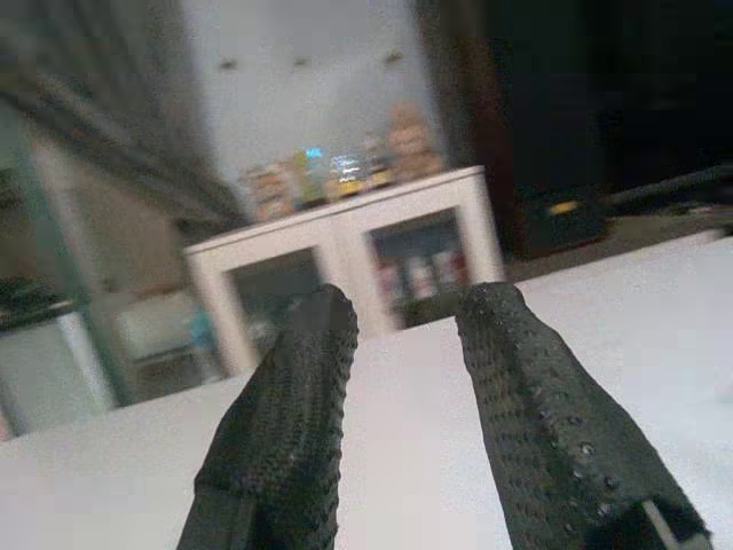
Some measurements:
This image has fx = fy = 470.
Euclidean the spot at column 469, row 344–the spot at column 401, row 272 (centimeters): 103.8
the spot at column 337, row 242 compared to the spot at column 329, row 332, nearer: spot at column 329, row 332
estimated depth of the spot at column 293, row 319 (centimeters): 8.6
the spot at column 293, row 319 → the spot at column 337, row 242 length (centimeters): 98.6
